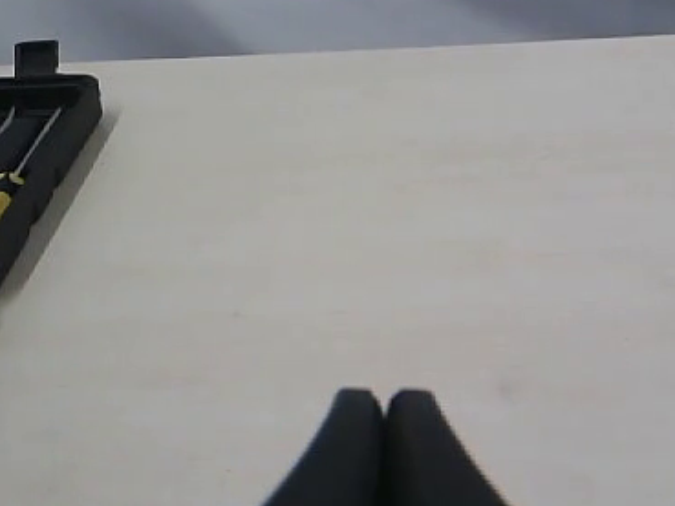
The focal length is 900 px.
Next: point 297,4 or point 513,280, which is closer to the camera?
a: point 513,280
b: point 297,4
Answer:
a
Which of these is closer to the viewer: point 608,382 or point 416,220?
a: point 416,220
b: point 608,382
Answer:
b
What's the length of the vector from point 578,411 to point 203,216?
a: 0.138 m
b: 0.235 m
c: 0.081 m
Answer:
b
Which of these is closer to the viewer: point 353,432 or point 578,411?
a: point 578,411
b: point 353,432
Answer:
b
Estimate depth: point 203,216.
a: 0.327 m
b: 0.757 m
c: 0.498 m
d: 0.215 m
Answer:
c
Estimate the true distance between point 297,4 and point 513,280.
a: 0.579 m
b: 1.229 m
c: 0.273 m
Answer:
a
